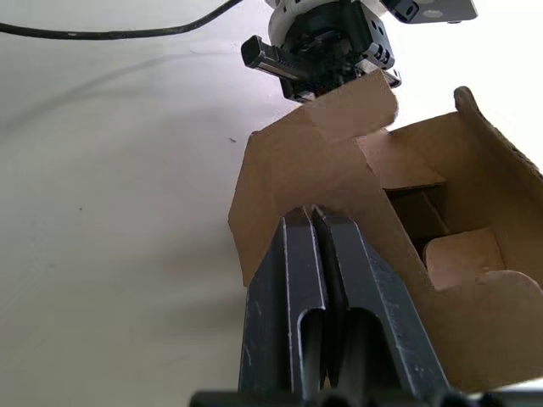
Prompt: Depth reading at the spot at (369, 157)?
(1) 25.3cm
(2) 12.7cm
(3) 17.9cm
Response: (2)

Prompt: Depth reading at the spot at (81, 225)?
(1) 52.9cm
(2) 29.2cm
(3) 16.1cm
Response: (3)

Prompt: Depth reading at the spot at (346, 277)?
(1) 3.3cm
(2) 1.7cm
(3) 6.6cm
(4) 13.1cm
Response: (3)

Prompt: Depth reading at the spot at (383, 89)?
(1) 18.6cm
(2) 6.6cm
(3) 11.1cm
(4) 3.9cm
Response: (3)

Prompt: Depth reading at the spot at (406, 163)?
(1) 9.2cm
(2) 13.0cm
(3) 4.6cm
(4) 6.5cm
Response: (2)

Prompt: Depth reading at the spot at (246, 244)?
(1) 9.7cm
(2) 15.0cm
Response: (2)

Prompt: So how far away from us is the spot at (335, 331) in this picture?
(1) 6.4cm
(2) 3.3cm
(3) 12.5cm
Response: (1)

